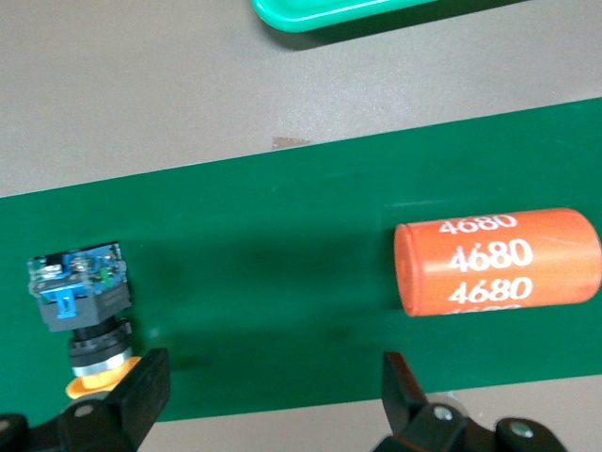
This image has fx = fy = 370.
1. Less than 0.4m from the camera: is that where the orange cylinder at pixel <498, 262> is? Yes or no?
yes
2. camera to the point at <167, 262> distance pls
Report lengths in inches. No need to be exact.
8in
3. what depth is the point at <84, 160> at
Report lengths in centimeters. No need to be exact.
27cm
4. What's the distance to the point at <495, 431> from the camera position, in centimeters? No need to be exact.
10cm
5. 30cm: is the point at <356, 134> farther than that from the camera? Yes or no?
no
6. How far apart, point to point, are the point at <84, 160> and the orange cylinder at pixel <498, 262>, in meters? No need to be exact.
0.28m
